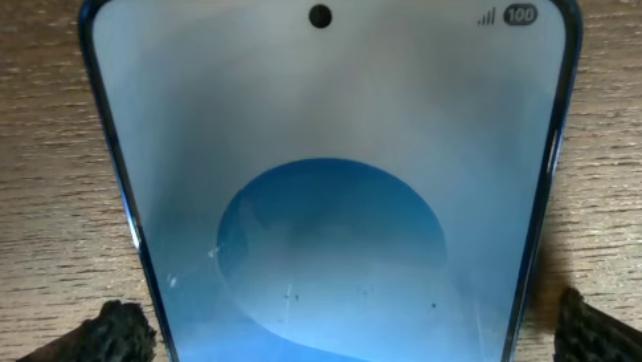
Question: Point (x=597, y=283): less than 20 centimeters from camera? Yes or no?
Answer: yes

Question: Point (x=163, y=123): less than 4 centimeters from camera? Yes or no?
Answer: no

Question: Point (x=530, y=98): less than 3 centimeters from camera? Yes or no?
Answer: no

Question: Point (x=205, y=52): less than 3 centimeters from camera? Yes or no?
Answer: no

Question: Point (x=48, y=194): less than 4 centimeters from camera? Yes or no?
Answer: no

